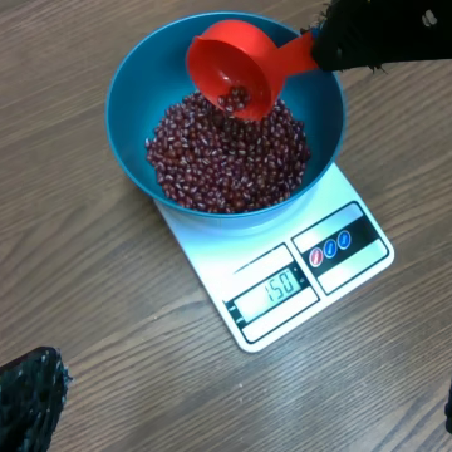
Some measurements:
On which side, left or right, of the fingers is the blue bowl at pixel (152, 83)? Left.
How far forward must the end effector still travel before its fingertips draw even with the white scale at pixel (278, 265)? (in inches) 8.5in.
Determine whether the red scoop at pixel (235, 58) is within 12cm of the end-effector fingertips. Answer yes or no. No.
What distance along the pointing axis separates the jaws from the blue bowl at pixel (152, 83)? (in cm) 26.9cm.
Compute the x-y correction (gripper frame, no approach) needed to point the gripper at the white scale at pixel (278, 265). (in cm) Right: 1.1cm, down: 10.3cm.
